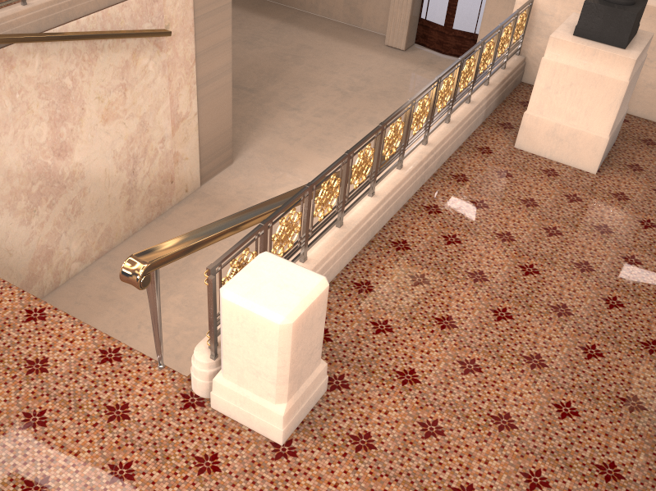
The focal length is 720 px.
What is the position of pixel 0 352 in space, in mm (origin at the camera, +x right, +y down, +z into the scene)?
(-1782, 580, 3888)

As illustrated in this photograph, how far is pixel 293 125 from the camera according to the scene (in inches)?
491

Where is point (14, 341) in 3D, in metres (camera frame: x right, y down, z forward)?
(-1.73, 0.53, 3.96)

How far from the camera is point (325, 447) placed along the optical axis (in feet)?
11.7

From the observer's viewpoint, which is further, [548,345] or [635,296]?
[635,296]

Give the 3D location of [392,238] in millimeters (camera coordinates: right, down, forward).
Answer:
(448, -43, 5023)

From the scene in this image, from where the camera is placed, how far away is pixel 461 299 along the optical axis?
4.57 meters

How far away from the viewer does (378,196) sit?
497cm

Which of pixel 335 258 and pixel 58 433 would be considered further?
pixel 335 258

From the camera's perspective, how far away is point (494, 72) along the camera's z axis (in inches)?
260

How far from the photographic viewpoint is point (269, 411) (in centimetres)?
347

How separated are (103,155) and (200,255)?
1.75m

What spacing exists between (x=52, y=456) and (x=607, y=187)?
4.54 meters

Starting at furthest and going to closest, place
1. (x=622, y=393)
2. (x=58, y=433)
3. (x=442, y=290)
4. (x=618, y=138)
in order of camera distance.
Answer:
1. (x=618, y=138)
2. (x=442, y=290)
3. (x=622, y=393)
4. (x=58, y=433)

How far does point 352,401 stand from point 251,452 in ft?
2.07

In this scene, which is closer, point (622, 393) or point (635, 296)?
point (622, 393)

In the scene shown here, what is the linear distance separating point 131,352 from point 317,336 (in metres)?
1.15

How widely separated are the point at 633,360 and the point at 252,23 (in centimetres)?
1330

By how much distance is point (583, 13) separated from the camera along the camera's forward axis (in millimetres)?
5579

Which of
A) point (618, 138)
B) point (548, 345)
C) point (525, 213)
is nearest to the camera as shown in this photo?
point (548, 345)

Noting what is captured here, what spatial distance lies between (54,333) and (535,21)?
206 inches

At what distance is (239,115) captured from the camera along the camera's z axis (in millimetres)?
12562

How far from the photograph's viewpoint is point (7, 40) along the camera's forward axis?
6696 mm
